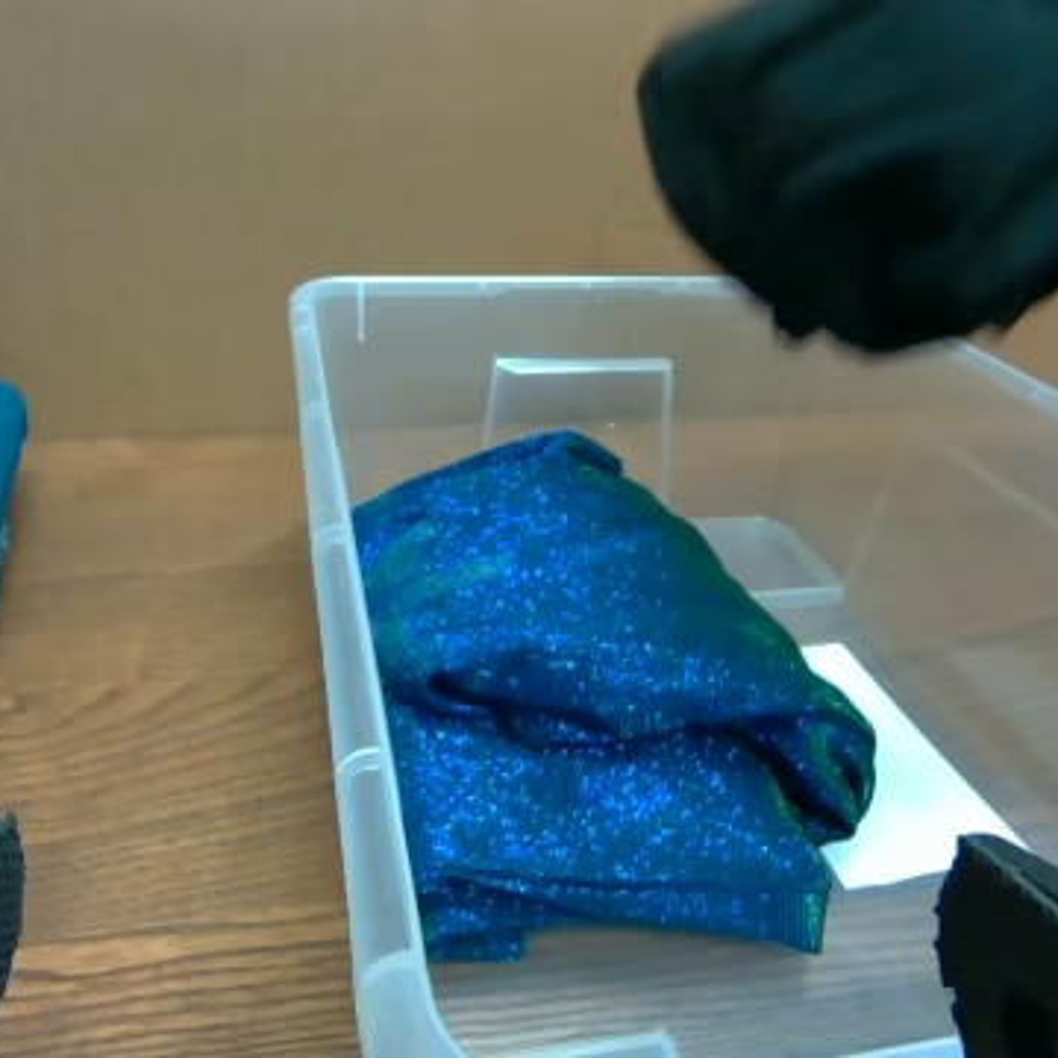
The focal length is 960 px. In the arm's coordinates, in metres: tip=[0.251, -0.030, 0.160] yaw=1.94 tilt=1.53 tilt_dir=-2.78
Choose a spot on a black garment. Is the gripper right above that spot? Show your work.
Black garment: at (921, 151)
Spot straight below the gripper: below the picture
Offset right in the picture ≈ 0.102 m
Offset up in the picture ≈ 0.172 m
Picture right, in the arm's axes = (cos(yaw), sin(yaw)) = (cos(1.94), sin(1.94)) = (-0.361, 0.933)
Picture up, in the arm's axes = (-sin(yaw), cos(yaw)) = (-0.933, -0.361)
Move = offset right × picture right + offset up × picture up = 0.102 × (-0.361, 0.933) + 0.172 × (-0.933, -0.361) = (-0.197, 0.033) m
Goal = tip + move = (0.251, -0.030) + (-0.197, 0.033) = (0.054, 0.003) m
Distance to move = √((-0.197)² + 0.033²) = 0.200 m
Lined up (within 0.02 m)? 0.200 ≥ 0.02, so no
